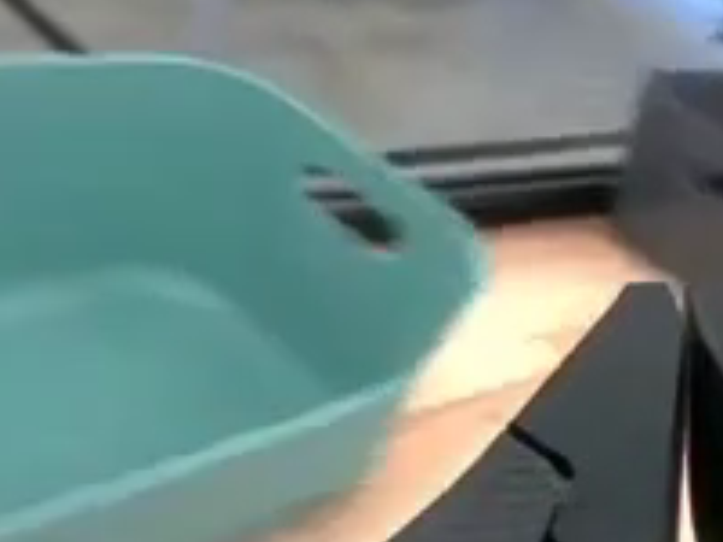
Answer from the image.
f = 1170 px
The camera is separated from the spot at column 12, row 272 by 39.1cm.
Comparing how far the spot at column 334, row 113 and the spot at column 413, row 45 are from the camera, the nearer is the spot at column 334, row 113.
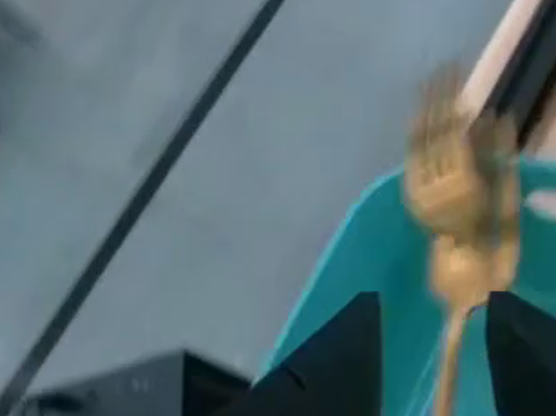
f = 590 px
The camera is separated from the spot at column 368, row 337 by 8.4cm.
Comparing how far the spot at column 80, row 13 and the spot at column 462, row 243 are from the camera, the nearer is the spot at column 462, row 243.
